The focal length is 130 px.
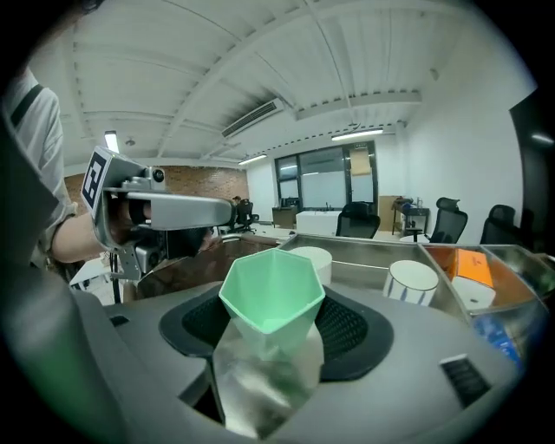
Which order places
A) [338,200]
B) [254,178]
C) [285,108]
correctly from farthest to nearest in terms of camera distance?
[254,178] → [338,200] → [285,108]

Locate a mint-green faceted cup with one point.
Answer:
[272, 297]

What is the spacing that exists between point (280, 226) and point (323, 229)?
150.9 centimetres

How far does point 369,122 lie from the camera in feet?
7.524

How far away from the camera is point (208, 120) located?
212.3 centimetres

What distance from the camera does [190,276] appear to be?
0.397m

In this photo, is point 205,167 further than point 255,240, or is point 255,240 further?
point 205,167

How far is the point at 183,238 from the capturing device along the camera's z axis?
14.4cm

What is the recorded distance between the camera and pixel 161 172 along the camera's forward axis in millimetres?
137

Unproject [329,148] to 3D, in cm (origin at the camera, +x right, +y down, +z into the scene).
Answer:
(169.4, -218.0, 349.1)

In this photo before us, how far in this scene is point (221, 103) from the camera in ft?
5.602

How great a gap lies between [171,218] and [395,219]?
3.857 meters

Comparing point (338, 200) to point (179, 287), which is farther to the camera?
point (338, 200)

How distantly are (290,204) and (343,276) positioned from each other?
174.25 inches

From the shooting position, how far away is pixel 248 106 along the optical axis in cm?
191.6

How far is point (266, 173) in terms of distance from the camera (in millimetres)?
4698

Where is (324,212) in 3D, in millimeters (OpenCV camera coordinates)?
(1522, -266, 3765)

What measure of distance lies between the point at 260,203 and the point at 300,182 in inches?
69.93
